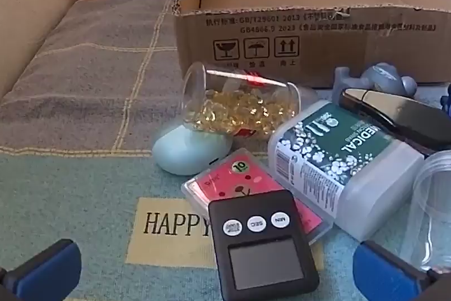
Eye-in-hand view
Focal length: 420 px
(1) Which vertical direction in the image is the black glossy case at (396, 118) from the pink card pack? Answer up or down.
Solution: up
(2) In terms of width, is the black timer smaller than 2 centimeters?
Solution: no
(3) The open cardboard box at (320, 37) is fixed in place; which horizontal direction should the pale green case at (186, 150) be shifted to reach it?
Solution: right
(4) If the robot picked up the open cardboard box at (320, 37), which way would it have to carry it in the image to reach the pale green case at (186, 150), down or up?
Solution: down
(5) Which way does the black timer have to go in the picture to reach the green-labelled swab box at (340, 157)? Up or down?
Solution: up
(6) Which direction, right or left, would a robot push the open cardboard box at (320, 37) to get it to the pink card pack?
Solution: left
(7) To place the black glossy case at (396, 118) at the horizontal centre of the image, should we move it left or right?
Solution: left
